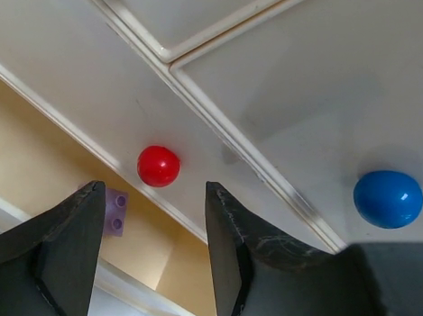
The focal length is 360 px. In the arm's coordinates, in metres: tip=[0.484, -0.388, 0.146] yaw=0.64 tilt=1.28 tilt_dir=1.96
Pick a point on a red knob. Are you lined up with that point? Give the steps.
Red knob: pixel (157, 166)
Going straight down, the gripper lands at: (45, 214)
Gap right in the picture: about 0.003 m
Gap up in the picture: about 0.010 m
Picture right, in the arm's axes = (cos(yaw), sin(yaw)) = (cos(0.64), sin(0.64)) = (0.802, 0.597)
Picture up, in the arm's axes = (-sin(yaw), cos(yaw)) = (-0.597, 0.802)
Move = gap right * picture right + gap up * picture up = 0.003 * (0.802, 0.597) + 0.010 * (-0.597, 0.802) = (-0.004, 0.010) m
New position = tip + move = (0.484, -0.388) + (-0.004, 0.010) = (0.480, -0.378) m
Length of the move = sqrt((-0.004)^2 + 0.010^2) = 0.011 m
Lined up (within 0.02 m)? 0.011 < 0.02, so yes
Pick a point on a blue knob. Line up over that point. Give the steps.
Blue knob: pixel (389, 198)
Going straight down, the gripper lands at: (45, 214)
Gap right in the picture: about 0.034 m
Gap up in the picture: about -0.011 m (as if seen from straight overhead; perspective puts the point's pixel above the landing spot)
Picture right, in the arm's axes = (cos(yaw), sin(yaw)) = (cos(0.64), sin(0.64)) = (0.802, 0.597)
Picture up, in the arm's axes = (-sin(yaw), cos(yaw)) = (-0.597, 0.802)
Move = gap right * picture right + gap up * picture up = 0.034 * (0.802, 0.597) + (-0.011) * (-0.597, 0.802) = (0.034, 0.011) m
New position = tip + move = (0.484, -0.388) + (0.034, 0.011) = (0.518, -0.377) m
Length of the move = sqrt(0.034^2 + 0.011^2) = 0.036 m
Lined up before moving (within 0.02 m)? 0.036 >= 0.02, so no
